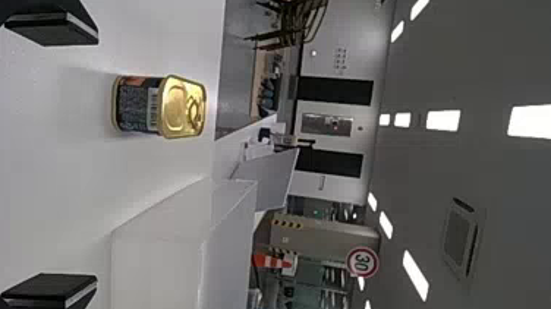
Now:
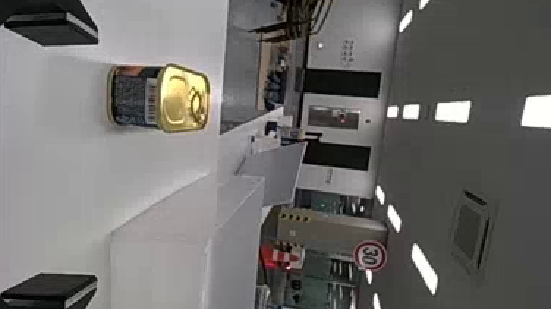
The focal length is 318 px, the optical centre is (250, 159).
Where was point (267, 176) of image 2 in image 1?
[260, 181]
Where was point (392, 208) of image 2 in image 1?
[383, 215]
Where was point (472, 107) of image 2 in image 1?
[461, 116]
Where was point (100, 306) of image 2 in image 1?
[99, 306]
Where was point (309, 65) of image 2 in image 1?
[303, 72]
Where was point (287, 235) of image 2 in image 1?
[280, 242]
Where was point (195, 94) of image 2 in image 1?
[193, 102]
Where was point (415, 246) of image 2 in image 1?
[406, 253]
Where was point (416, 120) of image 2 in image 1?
[408, 128]
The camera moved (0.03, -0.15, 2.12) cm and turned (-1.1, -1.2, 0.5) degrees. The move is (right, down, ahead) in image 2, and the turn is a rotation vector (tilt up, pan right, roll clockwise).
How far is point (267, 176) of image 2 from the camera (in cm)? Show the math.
Match in image 1: (260, 181)
Lens distortion: small
Without the rotation = (260, 181) rotated by (1.1, 1.2, -0.5) degrees = (267, 175)
Shift in y = 175 - 176 = -1 px, too small to triangulate
Estimated depth ≈ 100.5 cm
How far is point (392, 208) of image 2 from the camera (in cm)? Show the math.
Match in image 1: (383, 215)
Lens distortion: small
Without the rotation = (383, 215) rotated by (1.1, 1.2, -0.5) degrees = (391, 208)
Shift in x = 391 - 392 = -1 px, too small to triangulate
Estimated depth ≈ 765.7 cm
